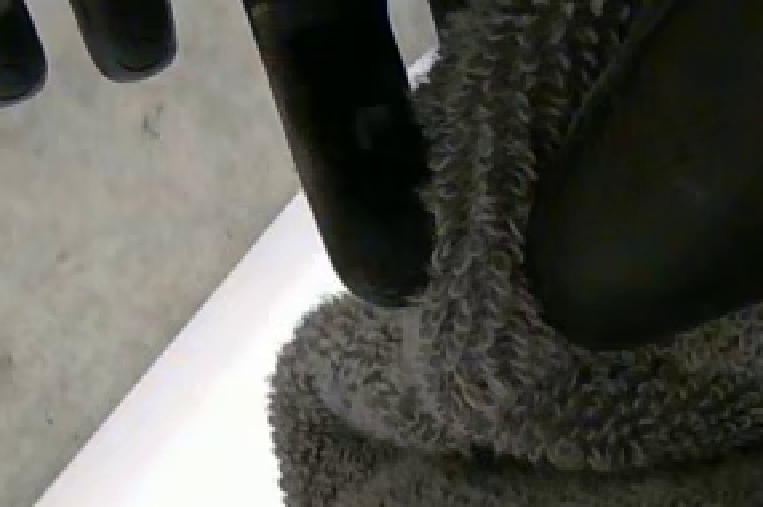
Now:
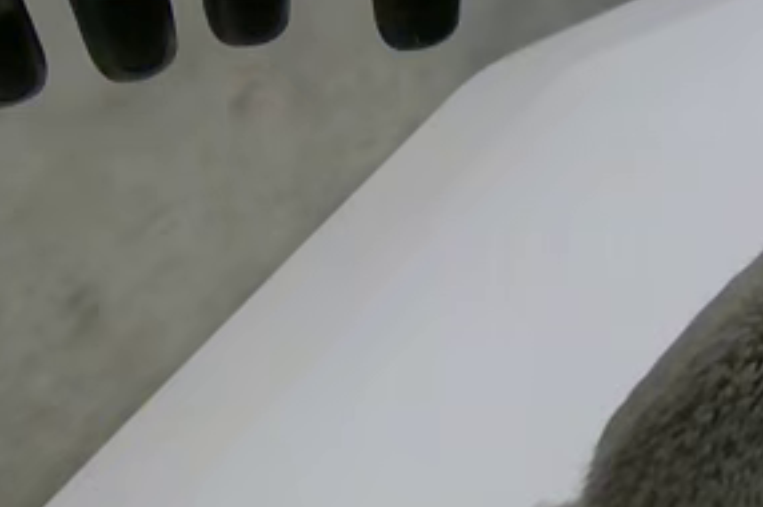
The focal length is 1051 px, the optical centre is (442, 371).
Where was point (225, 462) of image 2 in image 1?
[148, 501]
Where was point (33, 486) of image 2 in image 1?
out of view
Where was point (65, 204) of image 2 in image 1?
out of view
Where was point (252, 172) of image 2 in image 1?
[168, 198]
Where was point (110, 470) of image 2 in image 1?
out of view
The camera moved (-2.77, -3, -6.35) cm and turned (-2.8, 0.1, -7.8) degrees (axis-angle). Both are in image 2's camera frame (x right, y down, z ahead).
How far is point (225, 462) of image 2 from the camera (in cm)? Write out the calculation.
In image 1: (148, 501)
Lens distortion: small
Corrected for the turn = (148, 501) rotated by (2.8, -0.1, 7.8) degrees = (136, 408)
Shift in x = 136 - 225 = -89 px
Pixels from centre = 136 - 442 = -306 px
Depth = (focal length × move right - pixels from centre × move ahead) / shift = (1051 × (-2.77) - (-306) × (-6.35)) / (-89) = (-2911.27 - 1943.1) / (-89) = -4854.37 / (-89) = 54.5 cm
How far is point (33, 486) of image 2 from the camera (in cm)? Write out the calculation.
In image 1: out of view, so can't triangulate
Depth ≈ 62.4 cm
